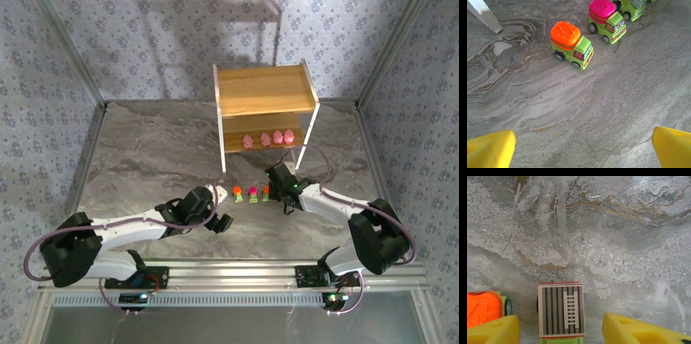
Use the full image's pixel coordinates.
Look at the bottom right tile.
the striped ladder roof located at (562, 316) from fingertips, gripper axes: Right 0 millimeters; up 1 millimeter; forward 4 millimeters.
